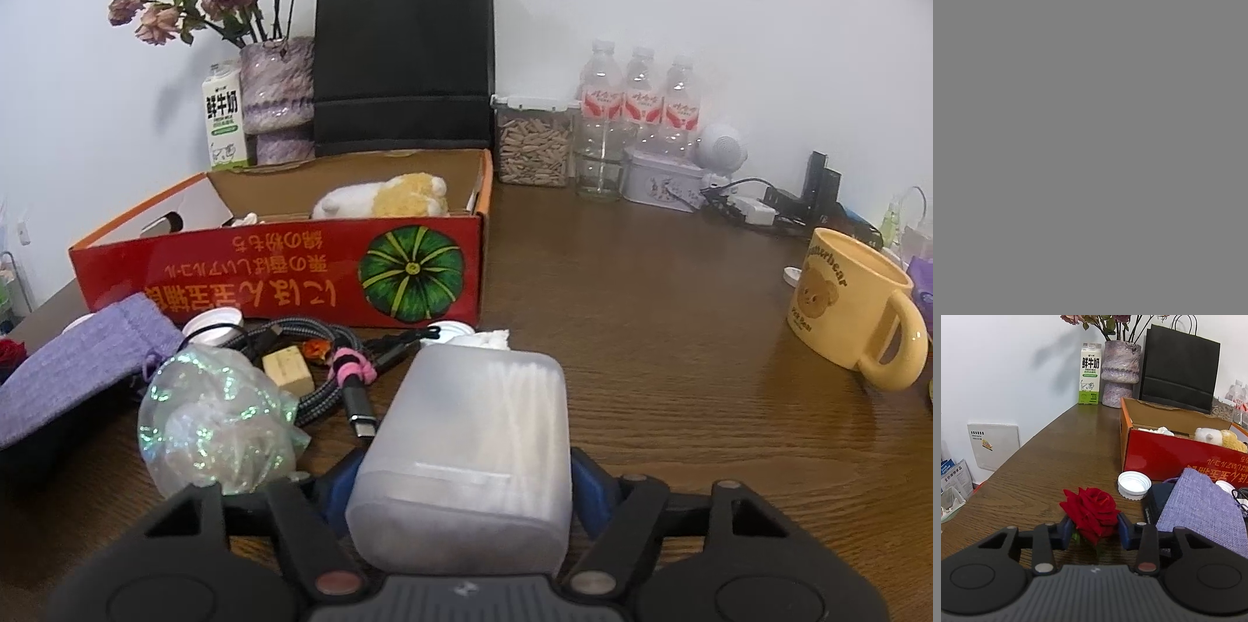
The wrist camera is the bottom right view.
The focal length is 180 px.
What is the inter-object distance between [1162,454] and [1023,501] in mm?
183

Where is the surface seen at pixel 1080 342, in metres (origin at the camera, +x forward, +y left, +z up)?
(0.575, 0.057, 0.507)

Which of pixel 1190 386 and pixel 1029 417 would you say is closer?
pixel 1190 386

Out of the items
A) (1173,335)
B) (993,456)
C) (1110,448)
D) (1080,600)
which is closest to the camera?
(1080,600)

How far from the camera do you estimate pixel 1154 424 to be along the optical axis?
42.1 centimetres

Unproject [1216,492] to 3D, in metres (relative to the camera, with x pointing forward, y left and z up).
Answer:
(0.176, -0.148, -0.028)

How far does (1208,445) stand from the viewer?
19.8 centimetres

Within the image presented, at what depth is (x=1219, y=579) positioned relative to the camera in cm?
4.2

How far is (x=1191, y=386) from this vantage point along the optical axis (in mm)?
483

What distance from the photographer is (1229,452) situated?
198 millimetres

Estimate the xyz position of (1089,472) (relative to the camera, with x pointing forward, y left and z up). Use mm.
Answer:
(251, 7, -5)

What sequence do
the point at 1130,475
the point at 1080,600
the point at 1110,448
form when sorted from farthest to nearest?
the point at 1110,448, the point at 1130,475, the point at 1080,600

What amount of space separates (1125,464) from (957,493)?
0.960m

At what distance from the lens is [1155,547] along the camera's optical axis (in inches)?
2.88

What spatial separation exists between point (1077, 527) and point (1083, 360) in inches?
22.76

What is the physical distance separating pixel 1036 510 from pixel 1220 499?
0.212 m

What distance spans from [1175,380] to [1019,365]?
66.7 cm

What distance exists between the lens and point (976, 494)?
19.6 cm

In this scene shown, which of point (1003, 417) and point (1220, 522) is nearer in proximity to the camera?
point (1220, 522)

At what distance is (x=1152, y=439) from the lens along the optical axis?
207 millimetres

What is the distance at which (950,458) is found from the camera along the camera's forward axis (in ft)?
3.643

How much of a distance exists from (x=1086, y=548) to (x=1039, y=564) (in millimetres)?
97
